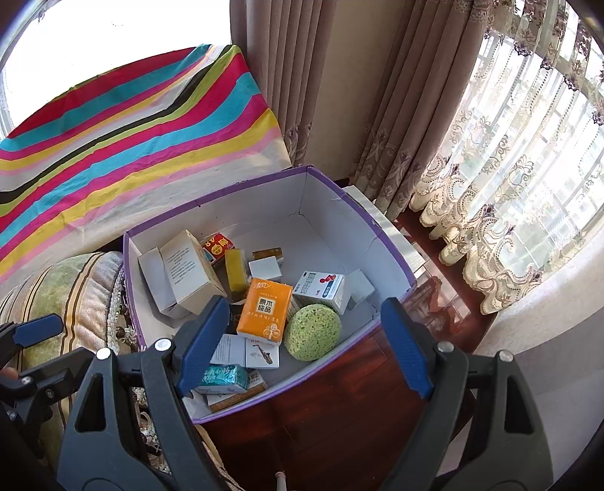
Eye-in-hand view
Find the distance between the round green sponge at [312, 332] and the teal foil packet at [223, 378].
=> Best guess: 12.1 cm.
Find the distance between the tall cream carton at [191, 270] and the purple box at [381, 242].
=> Best guess: 24.3 cm.
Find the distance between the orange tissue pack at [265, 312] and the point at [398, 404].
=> Best guess: 77.3 cm.
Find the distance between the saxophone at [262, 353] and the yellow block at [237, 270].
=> Best guess: 11.3 cm.
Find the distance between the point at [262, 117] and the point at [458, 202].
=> Best guess: 82.5 cm.
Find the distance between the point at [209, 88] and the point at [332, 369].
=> Best guess: 90.5 cm.
